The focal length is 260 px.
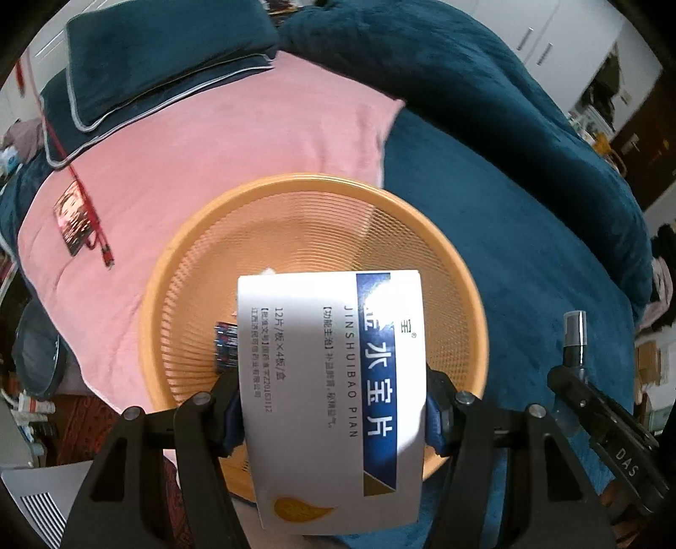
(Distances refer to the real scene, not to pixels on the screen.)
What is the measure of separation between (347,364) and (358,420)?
0.02m

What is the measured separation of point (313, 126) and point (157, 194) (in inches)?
12.00

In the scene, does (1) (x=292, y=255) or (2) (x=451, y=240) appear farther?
(2) (x=451, y=240)

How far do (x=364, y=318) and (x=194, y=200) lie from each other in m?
0.33

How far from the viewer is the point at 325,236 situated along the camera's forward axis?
29.4 centimetres

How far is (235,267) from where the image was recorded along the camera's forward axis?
0.26 m

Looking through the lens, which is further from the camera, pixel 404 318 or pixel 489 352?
pixel 489 352

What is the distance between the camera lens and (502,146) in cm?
48.0

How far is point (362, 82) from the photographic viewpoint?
1.880 ft

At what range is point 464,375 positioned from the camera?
0.637ft

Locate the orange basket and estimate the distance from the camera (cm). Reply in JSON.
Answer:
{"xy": [456, 270], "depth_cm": 22.5}

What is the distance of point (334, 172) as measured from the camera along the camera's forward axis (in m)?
0.38

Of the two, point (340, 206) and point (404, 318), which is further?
point (340, 206)

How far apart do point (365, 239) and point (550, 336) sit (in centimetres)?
37.8

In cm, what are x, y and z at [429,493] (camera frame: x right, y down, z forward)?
(10.3, 23.9, 20.6)

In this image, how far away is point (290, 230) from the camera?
279mm

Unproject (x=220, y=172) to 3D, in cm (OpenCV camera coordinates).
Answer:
(-17.4, -16.3, 33.6)

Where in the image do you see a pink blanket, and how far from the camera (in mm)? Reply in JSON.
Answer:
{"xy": [211, 161], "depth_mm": 343}

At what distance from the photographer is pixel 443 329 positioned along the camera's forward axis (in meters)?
0.24
